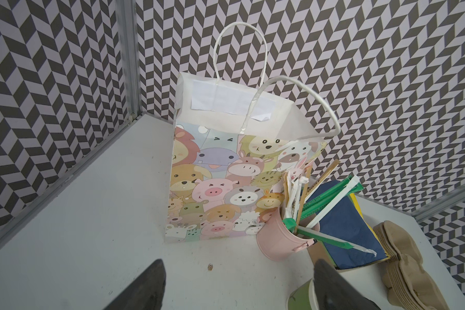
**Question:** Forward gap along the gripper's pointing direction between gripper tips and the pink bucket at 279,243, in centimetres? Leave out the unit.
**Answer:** 18.2

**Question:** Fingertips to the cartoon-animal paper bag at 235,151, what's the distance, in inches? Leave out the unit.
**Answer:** 5.2

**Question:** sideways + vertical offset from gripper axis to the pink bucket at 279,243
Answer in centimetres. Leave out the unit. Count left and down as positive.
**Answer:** (-9.5, 19.7)

